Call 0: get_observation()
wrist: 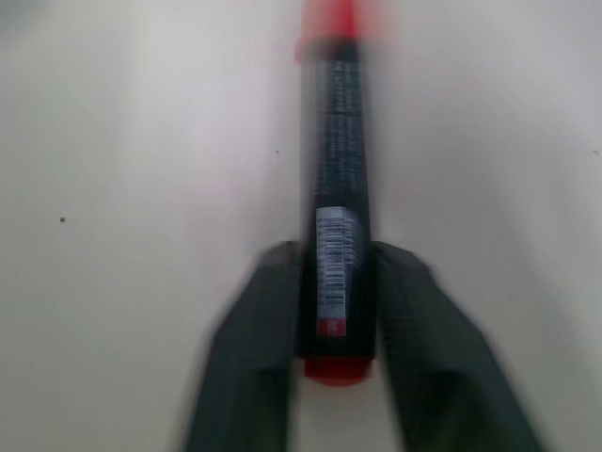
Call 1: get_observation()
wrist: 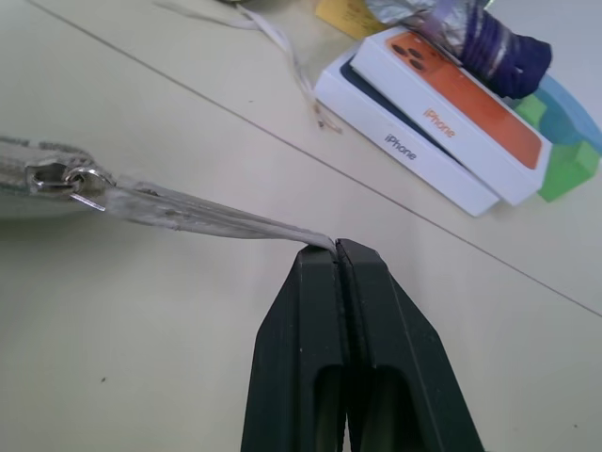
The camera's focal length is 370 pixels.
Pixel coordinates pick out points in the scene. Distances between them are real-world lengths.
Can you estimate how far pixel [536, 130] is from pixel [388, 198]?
~19.5 centimetres
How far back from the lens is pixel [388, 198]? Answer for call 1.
~29.6 centimetres
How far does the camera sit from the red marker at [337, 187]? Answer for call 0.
~9.1 centimetres
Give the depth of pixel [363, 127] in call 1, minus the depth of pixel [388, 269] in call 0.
23.9 centimetres
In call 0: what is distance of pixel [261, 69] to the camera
~11.9 centimetres
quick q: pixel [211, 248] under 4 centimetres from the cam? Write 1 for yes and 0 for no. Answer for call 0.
0
